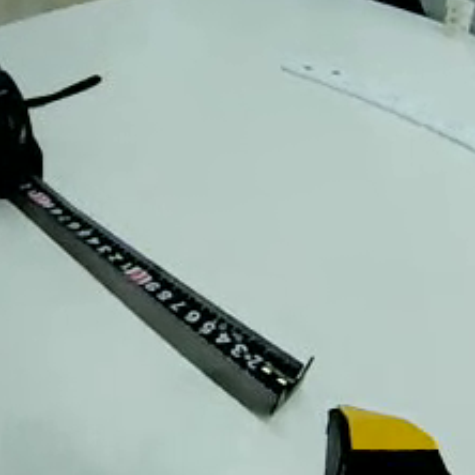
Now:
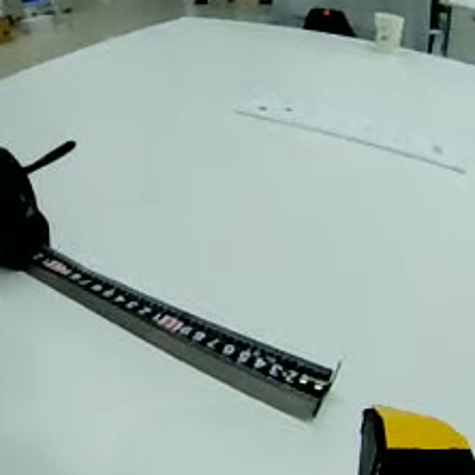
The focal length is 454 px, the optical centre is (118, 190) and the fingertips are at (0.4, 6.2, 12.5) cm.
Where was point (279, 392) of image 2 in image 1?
[237, 377]
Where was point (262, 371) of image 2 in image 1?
[222, 348]
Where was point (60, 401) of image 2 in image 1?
[6, 338]
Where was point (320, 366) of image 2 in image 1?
[290, 356]
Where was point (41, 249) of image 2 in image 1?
[30, 179]
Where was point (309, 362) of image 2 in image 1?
[279, 349]
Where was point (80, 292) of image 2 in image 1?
[57, 228]
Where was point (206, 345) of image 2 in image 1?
[169, 307]
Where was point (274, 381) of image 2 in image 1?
[234, 364]
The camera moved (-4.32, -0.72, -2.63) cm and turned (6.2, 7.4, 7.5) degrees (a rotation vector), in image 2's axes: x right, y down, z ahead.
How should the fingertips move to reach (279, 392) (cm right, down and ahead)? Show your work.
In image 1: (237, 377)
Lens distortion: too large to triangulate
Depth ≈ 21.3 cm
Right of the camera ≈ 8.5 cm
Down from the camera ≈ 10.7 cm
From the fingertips = (right, down, depth) − fingertips = (8.5, 10.7, 21.3) − (0.4, 6.2, 12.5) = (8.1, 4.5, 8.8) cm
Would closing now pinch that exact spot? no
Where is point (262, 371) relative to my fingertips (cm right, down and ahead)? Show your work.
In image 1: (222, 348)
Lens distortion: too large to triangulate
Depth ≈ 22.3 cm
Right of the camera ≈ 7.7 cm
Down from the camera ≈ 9.8 cm
From the fingertips = (right, down, depth) − fingertips = (7.7, 9.8, 22.3) − (0.4, 6.2, 12.5) = (7.3, 3.6, 9.8) cm
Would closing now pinch that exact spot? no
